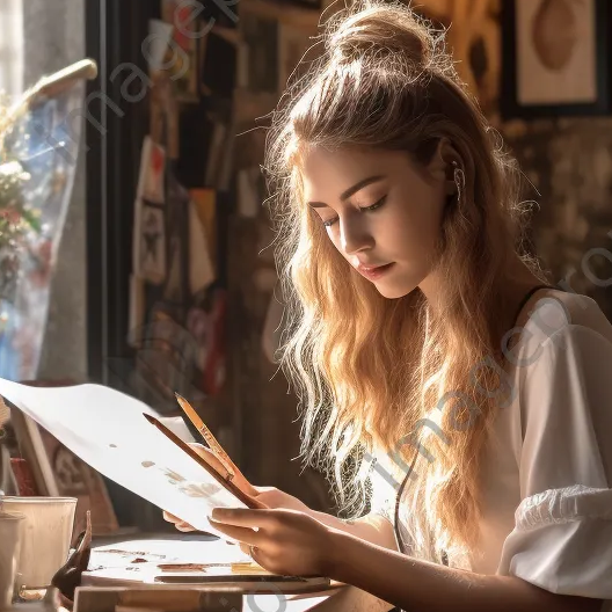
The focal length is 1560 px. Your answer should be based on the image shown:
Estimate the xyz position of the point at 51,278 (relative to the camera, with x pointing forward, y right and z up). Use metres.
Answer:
(2.82, -0.46, 0.05)

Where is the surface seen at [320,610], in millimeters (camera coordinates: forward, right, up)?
(1593, 15, -310)

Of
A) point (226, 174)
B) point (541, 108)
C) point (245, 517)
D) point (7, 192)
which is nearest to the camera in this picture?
point (245, 517)

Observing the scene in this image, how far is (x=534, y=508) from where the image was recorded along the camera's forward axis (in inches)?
60.5

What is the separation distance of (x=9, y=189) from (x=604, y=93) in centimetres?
196

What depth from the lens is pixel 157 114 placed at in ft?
9.78

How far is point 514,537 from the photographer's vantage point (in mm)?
1539

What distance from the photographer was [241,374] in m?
3.34

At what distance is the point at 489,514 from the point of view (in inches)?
66.2

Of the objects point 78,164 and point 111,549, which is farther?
point 78,164

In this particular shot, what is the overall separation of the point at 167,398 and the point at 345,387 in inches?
42.3

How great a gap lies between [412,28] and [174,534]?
900mm

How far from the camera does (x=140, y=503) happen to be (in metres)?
2.70

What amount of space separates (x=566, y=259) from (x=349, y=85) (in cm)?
242

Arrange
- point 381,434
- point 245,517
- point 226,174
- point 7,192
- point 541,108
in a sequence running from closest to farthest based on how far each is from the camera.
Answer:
1. point 245,517
2. point 381,434
3. point 7,192
4. point 226,174
5. point 541,108

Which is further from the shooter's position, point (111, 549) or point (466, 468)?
point (111, 549)

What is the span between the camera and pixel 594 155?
4.08 metres

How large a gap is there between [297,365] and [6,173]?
0.80 meters

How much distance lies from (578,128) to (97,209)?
1672mm

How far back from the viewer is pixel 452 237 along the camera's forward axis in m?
1.74

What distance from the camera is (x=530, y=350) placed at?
1629mm

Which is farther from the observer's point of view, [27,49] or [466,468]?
[27,49]

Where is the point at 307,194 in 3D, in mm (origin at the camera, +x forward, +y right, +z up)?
(1794, 2, 129)
